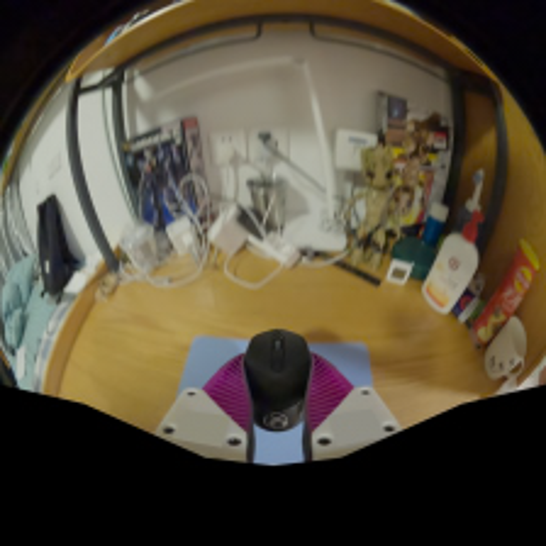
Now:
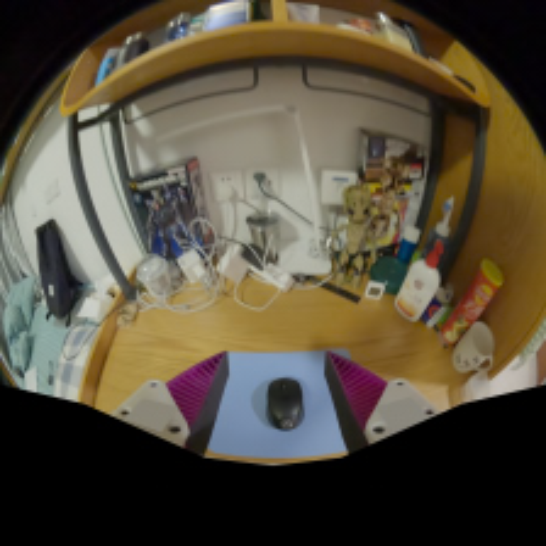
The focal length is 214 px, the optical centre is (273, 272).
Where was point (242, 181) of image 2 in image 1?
[245, 142]
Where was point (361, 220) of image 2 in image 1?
[383, 186]
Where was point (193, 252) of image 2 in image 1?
[185, 219]
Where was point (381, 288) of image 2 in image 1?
[407, 271]
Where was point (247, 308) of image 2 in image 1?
[239, 284]
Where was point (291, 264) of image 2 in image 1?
[298, 236]
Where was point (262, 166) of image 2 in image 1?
[267, 126]
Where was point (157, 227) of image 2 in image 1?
[148, 192]
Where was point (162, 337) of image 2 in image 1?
[136, 314]
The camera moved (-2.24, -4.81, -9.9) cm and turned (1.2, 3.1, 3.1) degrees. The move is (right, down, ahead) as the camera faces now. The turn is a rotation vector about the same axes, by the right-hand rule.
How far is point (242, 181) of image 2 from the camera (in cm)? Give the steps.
In image 1: (245, 142)
Lens distortion: too large to triangulate
Depth ~ 52.1 cm
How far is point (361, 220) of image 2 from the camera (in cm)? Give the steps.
In image 1: (383, 186)
Lens distortion: too large to triangulate
Depth ~ 46.8 cm
